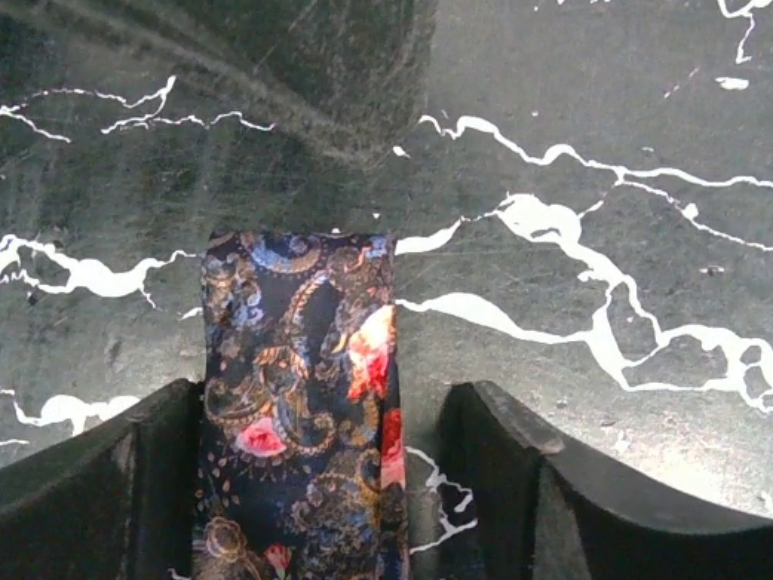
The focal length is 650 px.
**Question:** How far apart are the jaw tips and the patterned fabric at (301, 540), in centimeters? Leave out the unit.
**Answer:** 4.0

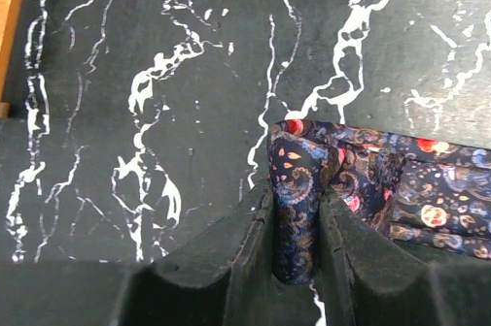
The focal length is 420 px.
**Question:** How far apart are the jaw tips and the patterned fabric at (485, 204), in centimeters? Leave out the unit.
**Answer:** 10.8

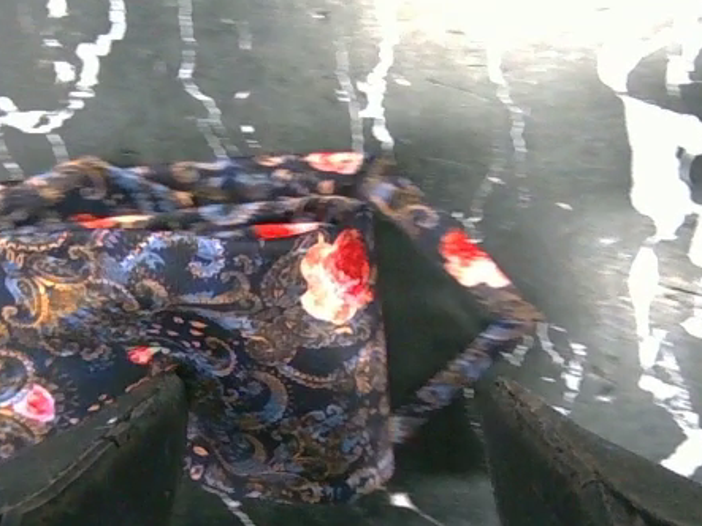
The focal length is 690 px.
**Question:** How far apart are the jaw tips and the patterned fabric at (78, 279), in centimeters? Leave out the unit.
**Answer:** 5.8

